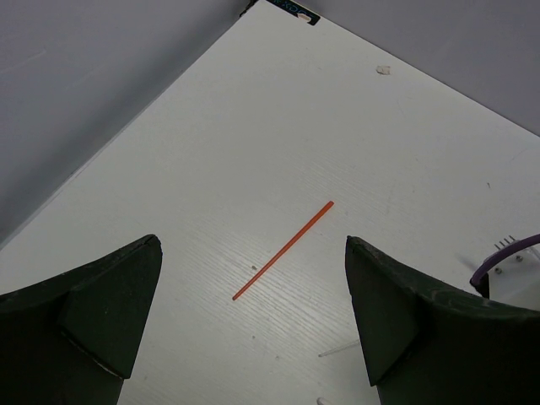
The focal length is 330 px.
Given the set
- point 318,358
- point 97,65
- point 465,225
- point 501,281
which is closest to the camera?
point 501,281

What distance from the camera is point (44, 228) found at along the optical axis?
1.262ft

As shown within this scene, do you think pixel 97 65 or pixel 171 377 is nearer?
pixel 171 377

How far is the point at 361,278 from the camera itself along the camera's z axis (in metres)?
0.123

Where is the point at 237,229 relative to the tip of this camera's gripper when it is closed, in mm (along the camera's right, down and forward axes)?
(-28, 13, 275)

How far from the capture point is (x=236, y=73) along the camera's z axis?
1.750 feet

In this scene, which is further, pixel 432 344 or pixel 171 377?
pixel 171 377

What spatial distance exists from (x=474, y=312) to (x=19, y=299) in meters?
0.097

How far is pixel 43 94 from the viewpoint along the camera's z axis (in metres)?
0.366

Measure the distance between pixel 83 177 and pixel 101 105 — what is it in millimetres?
111

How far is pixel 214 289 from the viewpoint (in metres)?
0.389

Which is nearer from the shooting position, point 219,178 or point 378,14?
point 219,178

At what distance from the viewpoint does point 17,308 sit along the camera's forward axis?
66 mm

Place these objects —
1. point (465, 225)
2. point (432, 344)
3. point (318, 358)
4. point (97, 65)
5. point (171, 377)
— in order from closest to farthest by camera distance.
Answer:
point (432, 344) < point (171, 377) < point (318, 358) < point (97, 65) < point (465, 225)

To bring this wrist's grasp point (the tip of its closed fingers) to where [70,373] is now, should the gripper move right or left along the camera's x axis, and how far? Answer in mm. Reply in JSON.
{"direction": "left", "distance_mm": 42}

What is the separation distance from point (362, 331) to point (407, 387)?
0.127 ft

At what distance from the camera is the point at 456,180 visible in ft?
1.702

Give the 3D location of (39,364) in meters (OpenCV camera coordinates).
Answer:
(-0.048, 0.034, 0.070)

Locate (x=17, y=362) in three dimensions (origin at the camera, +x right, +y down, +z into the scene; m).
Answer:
(-0.048, 0.031, 0.064)

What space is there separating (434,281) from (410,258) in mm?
389

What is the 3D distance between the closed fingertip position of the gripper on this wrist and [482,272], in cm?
26.1

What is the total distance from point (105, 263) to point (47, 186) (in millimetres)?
391

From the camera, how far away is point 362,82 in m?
0.575

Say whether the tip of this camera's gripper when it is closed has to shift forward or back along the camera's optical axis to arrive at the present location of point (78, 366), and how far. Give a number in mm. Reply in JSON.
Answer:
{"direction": "back", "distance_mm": 65}

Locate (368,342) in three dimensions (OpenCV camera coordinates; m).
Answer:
(0.037, 0.048, 0.116)

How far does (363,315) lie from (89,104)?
44.8 cm

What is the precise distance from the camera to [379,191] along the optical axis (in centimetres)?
48.5
